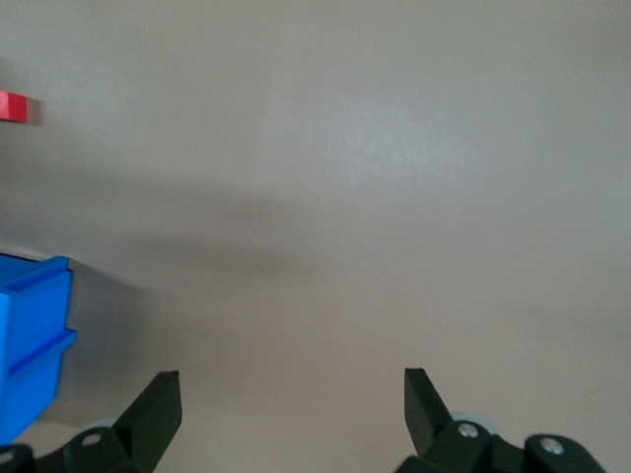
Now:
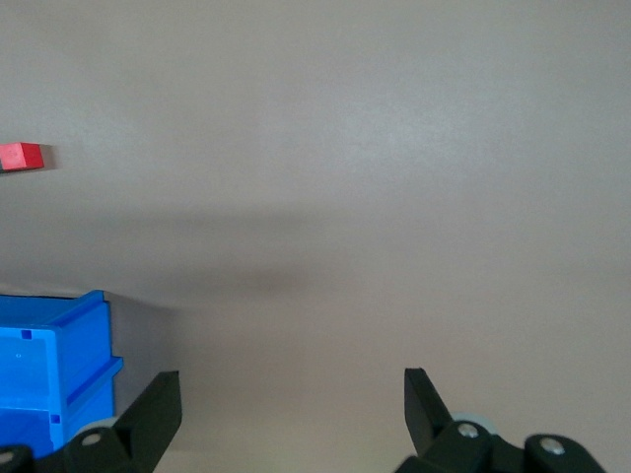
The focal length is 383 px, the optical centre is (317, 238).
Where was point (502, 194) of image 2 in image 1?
[493, 231]
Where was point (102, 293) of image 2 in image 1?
[66, 260]
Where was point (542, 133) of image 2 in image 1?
[541, 179]
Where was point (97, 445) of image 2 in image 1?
on the gripper
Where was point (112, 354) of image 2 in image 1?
[66, 326]
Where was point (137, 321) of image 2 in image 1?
[100, 296]
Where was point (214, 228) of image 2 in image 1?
[200, 213]
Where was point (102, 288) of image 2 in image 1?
[67, 255]
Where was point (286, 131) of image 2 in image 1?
[293, 128]
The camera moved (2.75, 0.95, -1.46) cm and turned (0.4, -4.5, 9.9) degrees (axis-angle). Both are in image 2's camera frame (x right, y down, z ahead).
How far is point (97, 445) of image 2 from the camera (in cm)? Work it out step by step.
In image 1: it moves with the camera, so can't triangulate
Estimated depth ≈ 10.0 cm
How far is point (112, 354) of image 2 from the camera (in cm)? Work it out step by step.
In image 1: (66, 326)
Lens distortion: small
Without the rotation = (66, 326) rotated by (-0.4, 4.5, -9.9) degrees = (124, 362)
Disparity in x = 124 - 112 = 12 px
Pixels from centre = 124 - 317 = -193 px
Depth = (focal length * move right - pixels from centre * move ahead) / disparity = (383 * 2.75 - (-193) * (-1.46)) / 12 = (1053.25 - 281.78) / 12 = 771.47 / 12 = 64.3 cm
